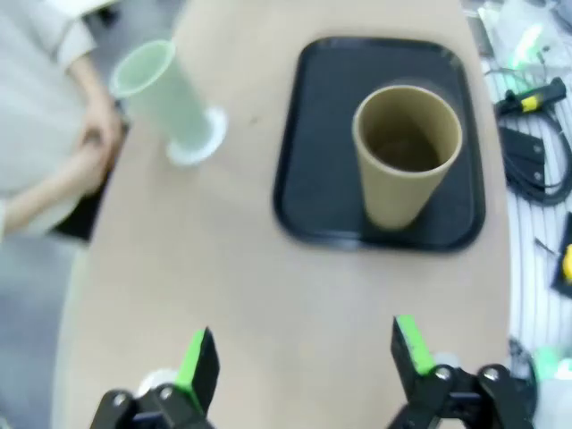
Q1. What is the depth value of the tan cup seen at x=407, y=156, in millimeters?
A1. It's roughly 330 mm from the lens.

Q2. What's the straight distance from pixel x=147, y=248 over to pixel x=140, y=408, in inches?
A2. 14.8 in

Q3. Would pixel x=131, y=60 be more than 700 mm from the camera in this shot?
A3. Nope

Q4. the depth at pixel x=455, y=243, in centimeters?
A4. About 34.3 cm from the camera.

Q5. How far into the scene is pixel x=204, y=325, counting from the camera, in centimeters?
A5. Pixel x=204, y=325 sits about 37.5 cm away.

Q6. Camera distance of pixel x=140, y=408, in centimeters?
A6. 8.5 cm or so.

